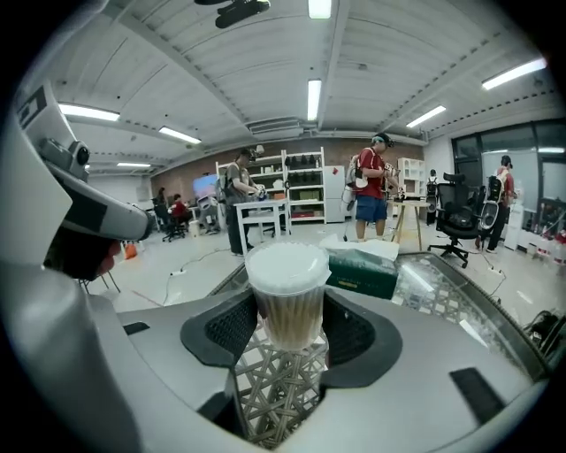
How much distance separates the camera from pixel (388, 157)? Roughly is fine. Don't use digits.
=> three hundred thirty-two centimetres
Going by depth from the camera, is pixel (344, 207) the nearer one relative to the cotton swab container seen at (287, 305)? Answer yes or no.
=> no
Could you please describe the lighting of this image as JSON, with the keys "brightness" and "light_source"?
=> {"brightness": "bright", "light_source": "ceiling lights"}
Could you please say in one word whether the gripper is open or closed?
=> Open
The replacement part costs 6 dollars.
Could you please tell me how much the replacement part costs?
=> The replacement part costs 6 dollars.
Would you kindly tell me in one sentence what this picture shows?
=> A fisheye view shows a gripper around a clear container of cotton swabs above a glass-topped table, with several people working in a large room behind it.
